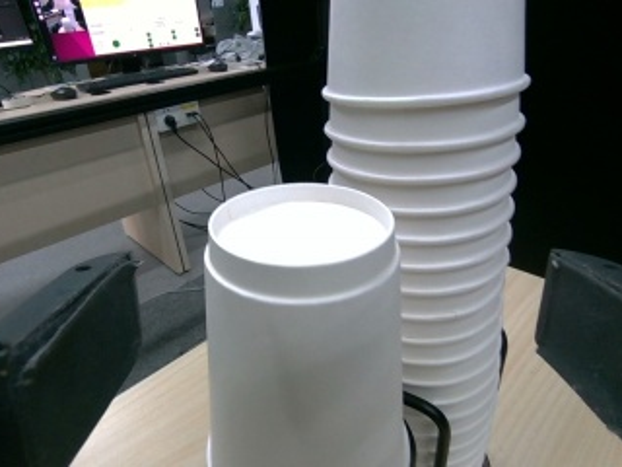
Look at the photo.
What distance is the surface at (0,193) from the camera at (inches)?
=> Depth: 49.8 inches.
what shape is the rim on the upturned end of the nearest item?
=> round
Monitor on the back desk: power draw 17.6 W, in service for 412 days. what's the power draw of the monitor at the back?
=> 17.6 W
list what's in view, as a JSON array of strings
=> ["white cups", "light wood table", "black gripper jaws", "black wire holder", "desk", "monitor", "keyboard", "mouse", "power outlet", "cables"]
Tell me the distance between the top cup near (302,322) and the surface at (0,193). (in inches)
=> It's about 58.9 inches.
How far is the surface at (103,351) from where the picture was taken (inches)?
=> The camera is 3.0 inches from the surface at (103,351).
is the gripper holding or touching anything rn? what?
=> nothing, jaws are open
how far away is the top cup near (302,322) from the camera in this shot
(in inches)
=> 4.5 inches or so.
